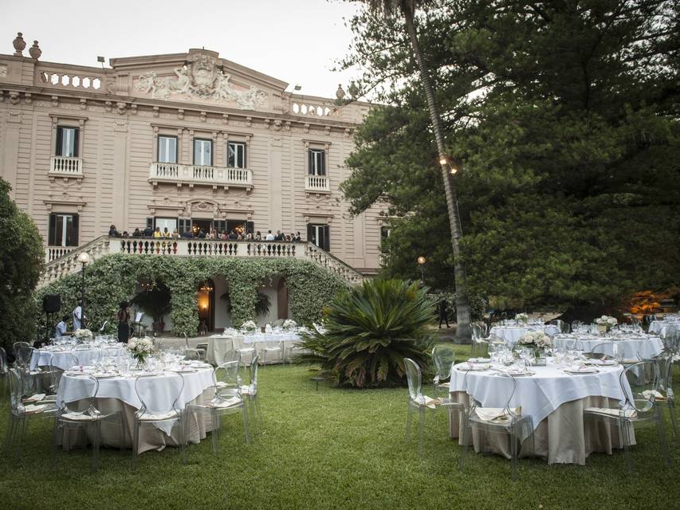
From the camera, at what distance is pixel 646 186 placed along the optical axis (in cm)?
1545

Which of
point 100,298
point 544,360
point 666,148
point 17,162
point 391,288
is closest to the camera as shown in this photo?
point 544,360

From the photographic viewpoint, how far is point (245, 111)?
24204mm

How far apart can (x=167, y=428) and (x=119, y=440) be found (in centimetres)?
68

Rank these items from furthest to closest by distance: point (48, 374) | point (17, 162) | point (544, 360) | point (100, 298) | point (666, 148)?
point (17, 162), point (100, 298), point (666, 148), point (48, 374), point (544, 360)

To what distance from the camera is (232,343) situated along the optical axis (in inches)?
521

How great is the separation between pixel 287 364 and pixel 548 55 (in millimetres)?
11607

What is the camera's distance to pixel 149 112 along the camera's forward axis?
2294cm

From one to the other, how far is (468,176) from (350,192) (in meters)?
5.07

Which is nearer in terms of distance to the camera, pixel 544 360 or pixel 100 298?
pixel 544 360

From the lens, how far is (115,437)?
6.02 m

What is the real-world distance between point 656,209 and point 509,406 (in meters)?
12.2

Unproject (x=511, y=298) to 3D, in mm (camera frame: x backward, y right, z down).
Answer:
(-14326, 4802, 1217)

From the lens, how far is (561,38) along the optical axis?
14.1 metres

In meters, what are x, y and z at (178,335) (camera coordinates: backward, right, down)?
(-19.01, -5.96, 2.96)

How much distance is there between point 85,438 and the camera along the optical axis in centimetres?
614

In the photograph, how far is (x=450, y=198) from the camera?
15.3 m

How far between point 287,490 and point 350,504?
64cm

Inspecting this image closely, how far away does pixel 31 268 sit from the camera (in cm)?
1394

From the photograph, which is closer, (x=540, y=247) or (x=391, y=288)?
(x=391, y=288)

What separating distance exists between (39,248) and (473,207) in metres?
13.0

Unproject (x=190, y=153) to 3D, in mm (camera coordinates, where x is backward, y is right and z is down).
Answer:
(-23282, -6756, -4608)

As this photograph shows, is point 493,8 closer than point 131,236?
Yes
